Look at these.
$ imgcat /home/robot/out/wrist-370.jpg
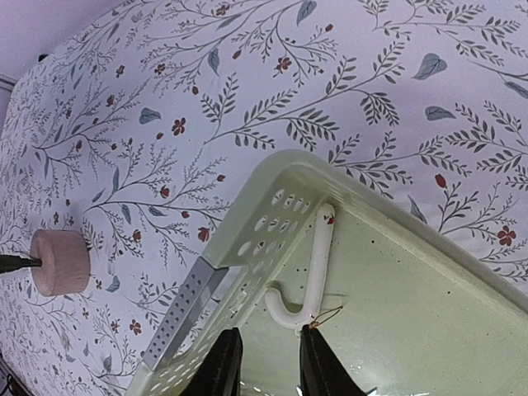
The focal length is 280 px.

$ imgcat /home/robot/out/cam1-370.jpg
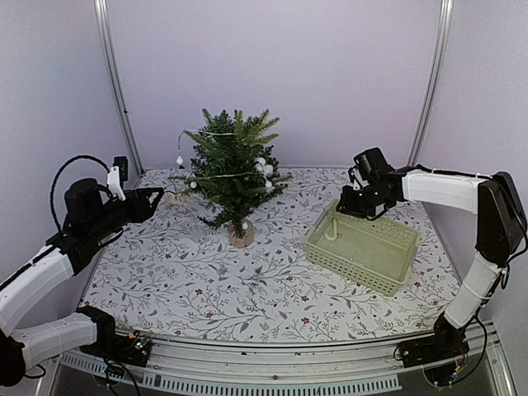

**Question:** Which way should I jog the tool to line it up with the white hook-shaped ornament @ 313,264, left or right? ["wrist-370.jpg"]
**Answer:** Aligning the TCP with the white hook-shaped ornament @ 313,264 requires a shift to the right.

